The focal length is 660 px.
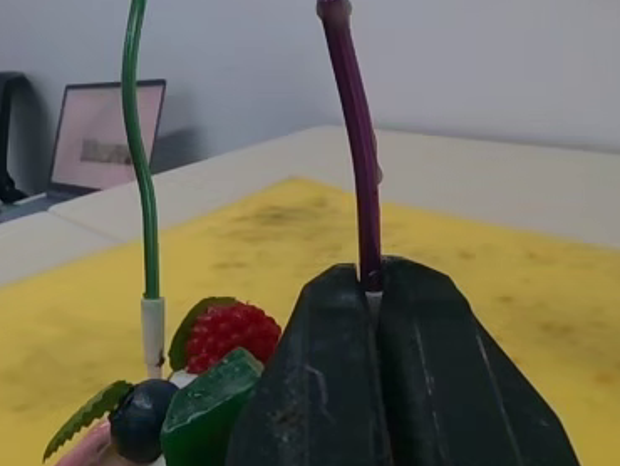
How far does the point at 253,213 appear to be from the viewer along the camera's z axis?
1.676 ft

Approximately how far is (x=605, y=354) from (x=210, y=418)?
0.700 ft

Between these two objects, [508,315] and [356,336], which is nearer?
[356,336]

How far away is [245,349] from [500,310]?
222 mm

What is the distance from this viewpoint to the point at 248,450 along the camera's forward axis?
63 mm

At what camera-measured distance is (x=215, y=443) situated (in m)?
0.107

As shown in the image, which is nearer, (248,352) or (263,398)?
(263,398)

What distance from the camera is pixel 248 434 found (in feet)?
0.212

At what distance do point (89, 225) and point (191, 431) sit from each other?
490mm

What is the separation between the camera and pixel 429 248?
0.402 m

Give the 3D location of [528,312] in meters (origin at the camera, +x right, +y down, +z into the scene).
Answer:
(0.104, 0.038, 0.311)

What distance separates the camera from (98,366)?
1.020ft

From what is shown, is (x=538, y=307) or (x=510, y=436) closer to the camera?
(x=510, y=436)

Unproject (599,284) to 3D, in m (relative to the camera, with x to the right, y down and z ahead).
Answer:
(0.147, 0.026, 0.331)

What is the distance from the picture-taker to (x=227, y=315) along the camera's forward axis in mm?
136

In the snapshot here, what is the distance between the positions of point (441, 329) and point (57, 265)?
417 millimetres

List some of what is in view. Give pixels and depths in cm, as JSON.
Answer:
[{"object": "reddish-brown candle", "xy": [352, 116], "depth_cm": 9.2}]

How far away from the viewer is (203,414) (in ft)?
0.355
